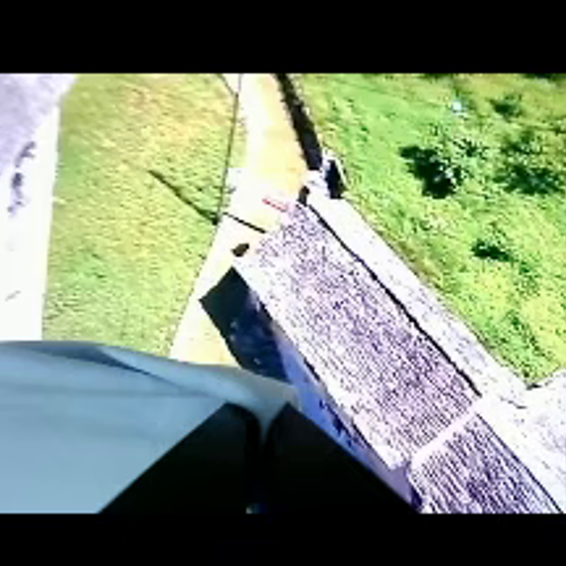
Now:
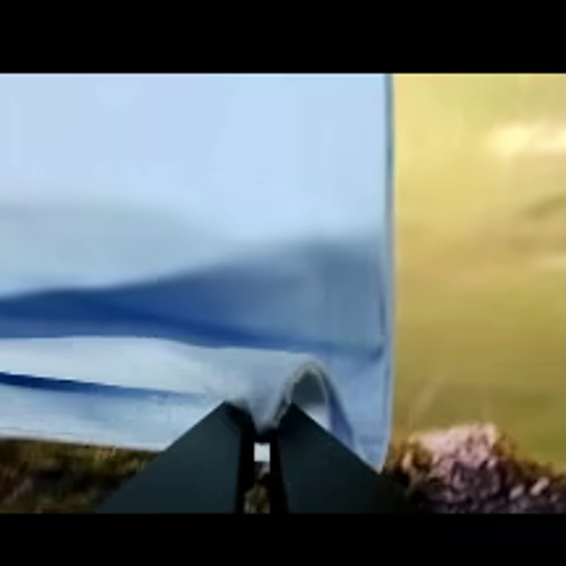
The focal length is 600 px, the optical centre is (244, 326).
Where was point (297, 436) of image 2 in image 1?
on the gripper
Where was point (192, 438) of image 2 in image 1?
on the gripper
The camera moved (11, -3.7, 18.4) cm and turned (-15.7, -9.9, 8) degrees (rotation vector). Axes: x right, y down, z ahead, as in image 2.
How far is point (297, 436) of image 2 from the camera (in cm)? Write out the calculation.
Match in image 1: it moves with the camera, so can't triangulate
Depth by eye ≈ 13.1 cm
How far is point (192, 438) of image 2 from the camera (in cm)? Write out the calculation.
Match in image 1: it moves with the camera, so can't triangulate
Depth by eye ≈ 12.7 cm
